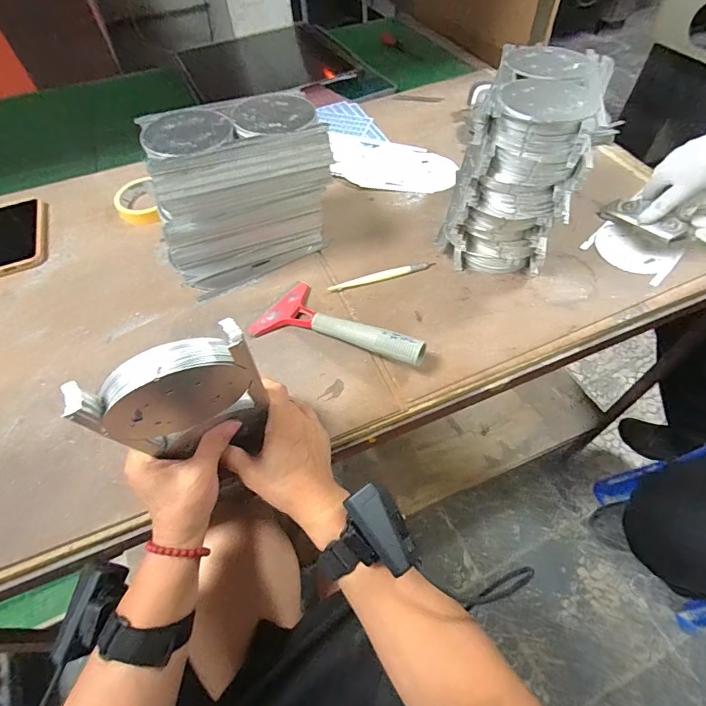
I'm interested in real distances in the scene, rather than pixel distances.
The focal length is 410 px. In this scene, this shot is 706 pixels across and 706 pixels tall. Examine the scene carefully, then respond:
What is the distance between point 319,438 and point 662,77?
6.327 feet

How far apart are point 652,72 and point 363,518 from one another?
200.4 centimetres

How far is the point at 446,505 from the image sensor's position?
3.619 feet

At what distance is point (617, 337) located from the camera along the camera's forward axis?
0.503 metres

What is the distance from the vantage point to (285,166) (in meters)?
0.463

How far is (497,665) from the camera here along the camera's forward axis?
30.3cm

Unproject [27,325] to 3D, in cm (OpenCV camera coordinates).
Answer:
(-42.6, -3.6, 53.1)

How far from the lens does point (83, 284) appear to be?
0.575 m

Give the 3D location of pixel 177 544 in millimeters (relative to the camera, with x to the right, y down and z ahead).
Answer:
(-145, 158, 335)

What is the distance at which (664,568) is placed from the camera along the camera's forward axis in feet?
1.876

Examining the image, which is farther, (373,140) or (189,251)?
(373,140)

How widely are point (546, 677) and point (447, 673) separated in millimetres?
820

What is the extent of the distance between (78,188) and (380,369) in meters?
0.617

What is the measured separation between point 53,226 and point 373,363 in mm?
565

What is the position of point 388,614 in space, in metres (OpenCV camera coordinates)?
(0.028, 0.211, 0.327)

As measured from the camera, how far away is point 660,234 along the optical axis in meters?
0.560

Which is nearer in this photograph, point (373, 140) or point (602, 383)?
point (373, 140)

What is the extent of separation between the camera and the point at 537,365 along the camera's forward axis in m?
0.474

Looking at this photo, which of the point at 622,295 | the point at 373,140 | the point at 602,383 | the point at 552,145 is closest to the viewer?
the point at 552,145

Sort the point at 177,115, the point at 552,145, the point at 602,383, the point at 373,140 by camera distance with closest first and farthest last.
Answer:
the point at 552,145, the point at 177,115, the point at 373,140, the point at 602,383

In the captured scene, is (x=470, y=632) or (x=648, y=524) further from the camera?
(x=648, y=524)

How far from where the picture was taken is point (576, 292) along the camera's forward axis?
0.517 meters

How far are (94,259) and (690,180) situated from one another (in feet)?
2.723
